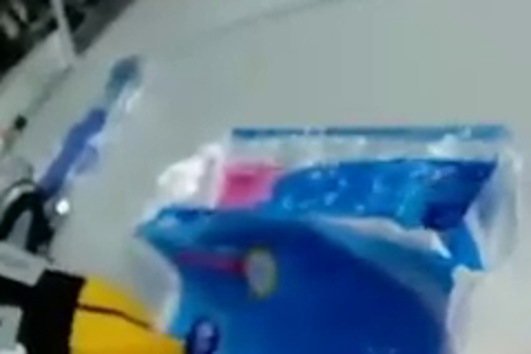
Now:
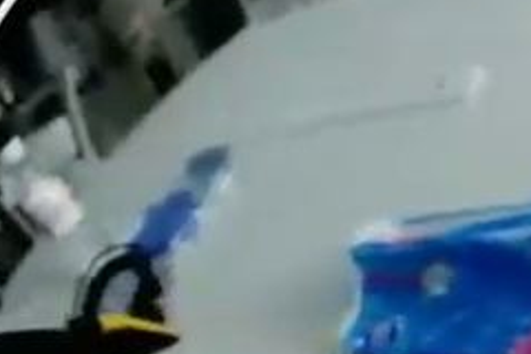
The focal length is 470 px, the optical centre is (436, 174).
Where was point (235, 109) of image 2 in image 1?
[179, 11]
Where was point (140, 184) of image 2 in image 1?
[75, 103]
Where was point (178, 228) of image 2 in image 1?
[75, 159]
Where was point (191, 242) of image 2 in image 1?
[88, 173]
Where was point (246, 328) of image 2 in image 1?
hidden
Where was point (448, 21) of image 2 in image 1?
out of view
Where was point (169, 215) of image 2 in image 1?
[78, 142]
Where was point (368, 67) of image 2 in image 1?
out of view
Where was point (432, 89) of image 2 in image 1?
out of view
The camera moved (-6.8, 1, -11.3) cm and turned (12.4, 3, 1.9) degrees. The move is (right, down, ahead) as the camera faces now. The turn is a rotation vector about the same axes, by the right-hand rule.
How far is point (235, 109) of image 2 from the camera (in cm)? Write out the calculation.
Match in image 1: (179, 11)
Lens distortion: too large to triangulate
Depth ≈ 63.4 cm
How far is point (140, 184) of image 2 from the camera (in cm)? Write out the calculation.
Match in image 1: (75, 103)
Lens distortion: too large to triangulate
Depth ≈ 56.3 cm
